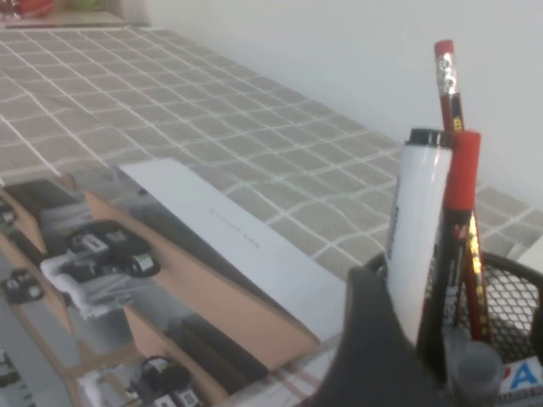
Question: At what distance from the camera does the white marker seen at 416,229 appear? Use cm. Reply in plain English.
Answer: The camera sees the white marker seen at 416,229 at a depth of 16.5 centimeters.

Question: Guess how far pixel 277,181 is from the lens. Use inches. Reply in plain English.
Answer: The z-distance from the camera to pixel 277,181 is 17.2 inches.

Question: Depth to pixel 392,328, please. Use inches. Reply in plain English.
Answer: In camera coordinates, pixel 392,328 has a depth of 3.3 inches.

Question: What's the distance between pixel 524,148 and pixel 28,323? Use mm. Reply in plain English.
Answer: The distance from pixel 524,148 to pixel 28,323 is 438 millimeters.

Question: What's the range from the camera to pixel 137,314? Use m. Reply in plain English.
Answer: Pixel 137,314 appears at a camera distance of 0.248 meters.

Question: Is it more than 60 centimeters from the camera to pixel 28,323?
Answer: No

